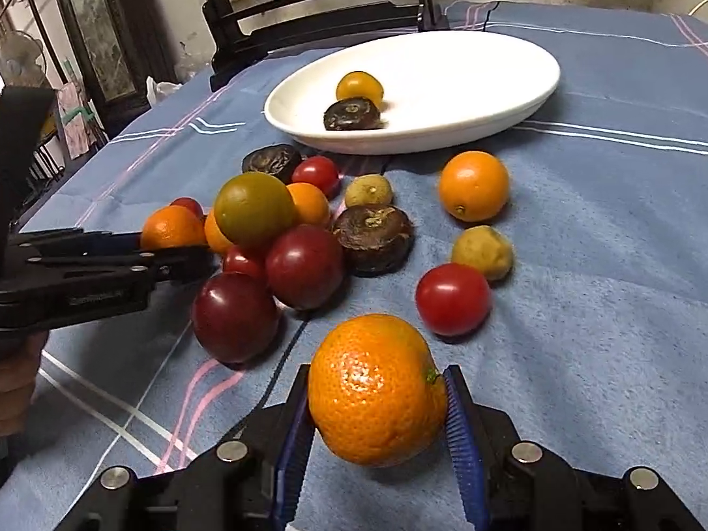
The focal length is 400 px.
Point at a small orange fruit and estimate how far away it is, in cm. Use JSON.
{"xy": [377, 396], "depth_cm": 9.3}
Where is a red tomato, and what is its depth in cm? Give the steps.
Pixel: (452, 293)
Edges: (418, 310), (488, 287)
Apparent size = sqrt((488 - 418)^2 + (310 - 287)^2) = 74 px
Actual size: about 3.0 cm
Distance = focal length * actual size / apparent size = 400 * 3.0 / 74 = 16.2 cm
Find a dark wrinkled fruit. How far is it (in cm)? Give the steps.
Pixel: (377, 235)
Edges: (360, 204), (393, 270)
Apparent size = sqrt((393 - 360)^2 + (270 - 204)^2) = 74 px
Actual size: about 4.0 cm
Distance = focal length * actual size / apparent size = 400 * 4.0 / 74 = 21.6 cm
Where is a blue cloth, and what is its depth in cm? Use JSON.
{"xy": [695, 312], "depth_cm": 14.1}
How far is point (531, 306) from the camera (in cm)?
16.8
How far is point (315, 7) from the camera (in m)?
1.131
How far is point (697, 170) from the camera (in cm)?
20.2
